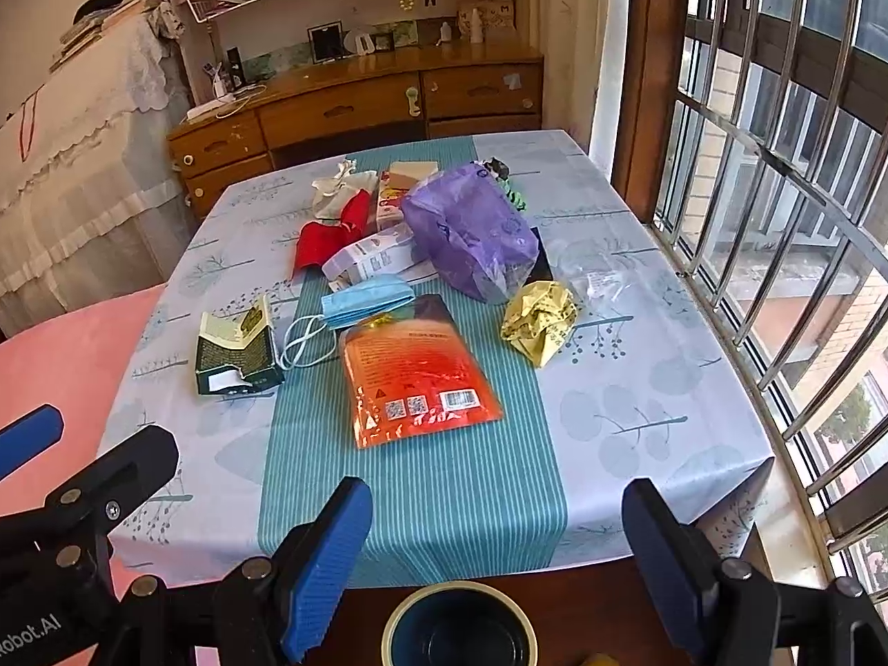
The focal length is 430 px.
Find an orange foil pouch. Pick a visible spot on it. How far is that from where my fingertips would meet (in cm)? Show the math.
Where the fingertips would meet: at (500, 483), depth ≈ 12.9 cm
Orange foil pouch: at (414, 378), depth ≈ 31.9 cm
Forward = object depth - fingertip depth = 31.9 - 12.9 = 19.0 cm
Right of the fingertips ≈ -6.4 cm
Down from the fingertips ≈ -2.7 cm
Straight-line distance = sqrt(forward^2 + right^2 + down^2) = sqrt(19.0^2 + (-6.4)^2 + (-2.7)^2) = 20.2 cm
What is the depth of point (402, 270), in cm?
44.5
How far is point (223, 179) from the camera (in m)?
1.06
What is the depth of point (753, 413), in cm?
32.4
